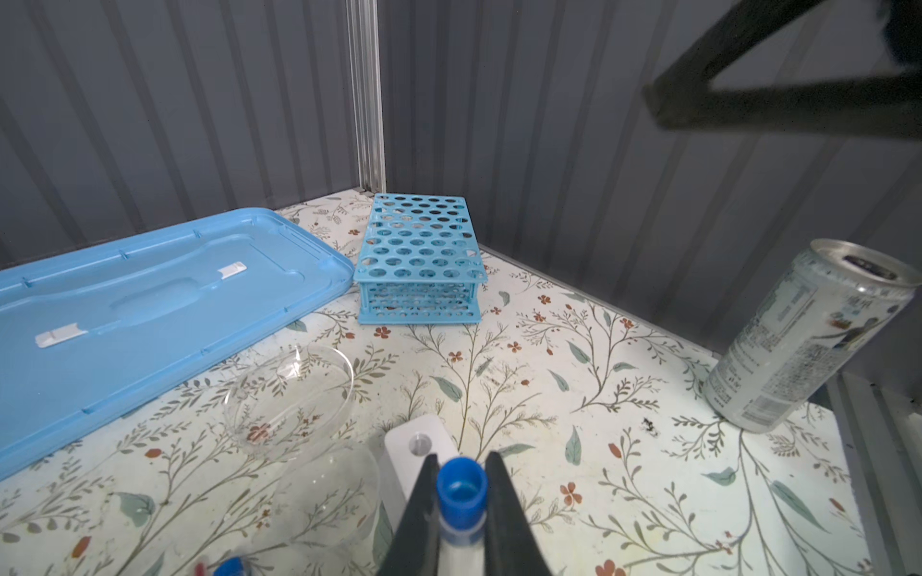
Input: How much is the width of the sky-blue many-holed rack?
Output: Something like 0.125 m.
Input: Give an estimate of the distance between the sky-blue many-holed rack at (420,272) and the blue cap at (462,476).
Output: That's roughly 0.248 m.
